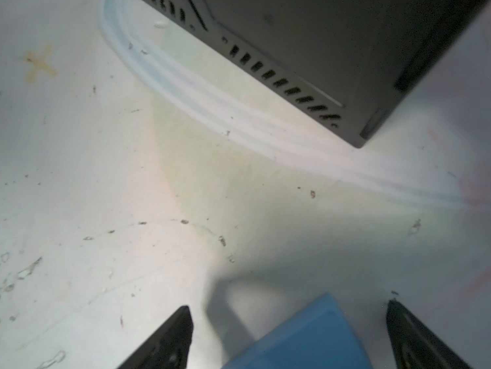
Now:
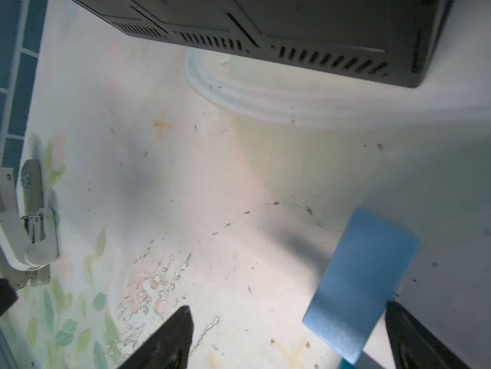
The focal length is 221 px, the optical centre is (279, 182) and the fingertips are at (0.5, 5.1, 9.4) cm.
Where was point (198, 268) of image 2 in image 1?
[48, 280]
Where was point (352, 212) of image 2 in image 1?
[269, 255]
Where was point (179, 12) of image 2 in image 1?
out of view
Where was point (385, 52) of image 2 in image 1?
[342, 107]
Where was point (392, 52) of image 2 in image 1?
[348, 110]
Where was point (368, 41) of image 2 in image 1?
[329, 89]
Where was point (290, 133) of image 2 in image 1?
[221, 145]
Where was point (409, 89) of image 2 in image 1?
[351, 146]
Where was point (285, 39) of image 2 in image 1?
[240, 39]
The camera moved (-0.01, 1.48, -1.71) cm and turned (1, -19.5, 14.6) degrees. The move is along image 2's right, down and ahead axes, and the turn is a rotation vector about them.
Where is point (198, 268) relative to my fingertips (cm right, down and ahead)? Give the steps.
Same point in image 1: (48, 280)
Lens distortion: small
Corrected for the turn = (48, 280) rotated by (-1, 19.5, -14.6) degrees = (189, 299)
Parallax in y = 299 - 268 = 31 px
Pixels from centre = 299 - 182 = 117 px
Depth = (focal length × move down - pixels from centre × move ahead) / parallax = (221 × 1.48 - 117 × (-1.71)) / 31 = (327.08 - (-200.07)) / 31 = 527.15 / 31 = 17.0 cm
Right of the camera ≈ -6.3 cm
Down from the camera ≈ 6.1 cm
From the fingertips = (right, down, depth) - fingertips = (-6.3, 6.1, 17.0) - (0.5, 5.1, 9.4) = (-6.8, 1.0, 7.6) cm
Between the fingers? no
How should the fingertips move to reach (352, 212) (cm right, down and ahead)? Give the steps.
Same point in image 1: (269, 255)
Lens distortion: small
Corrected for the turn = (269, 255) rotated by (-1, 19.5, -14.6) degrees = (367, 254)
Parallax in y = 254 - 212 = 42 px
Pixels from centre = 254 - 182 = 72 px
Depth = (focal length × move down - pixels from centre × move ahead) / parallax = (221 × 1.48 - 72 × (-1.71)) / 42 = (327.08 - (-123.12)) / 42 = 450.2 / 42 = 10.7 cm
Right of the camera = (x - centre x) × depth / focal length = (352 - 279) × 10.7 / 221 = 3.5 cm
Down from the camera = (y - centre y) × depth / focal length = (212 - 182) × 10.7 / 221 = 1.5 cm
From the fingertips = (right, down, depth) - fingertips = (3.5, 1.5, 10.7) - (0.5, 5.1, 9.4) = (3.0, -3.6, 1.3) cm
Between the fingers? no
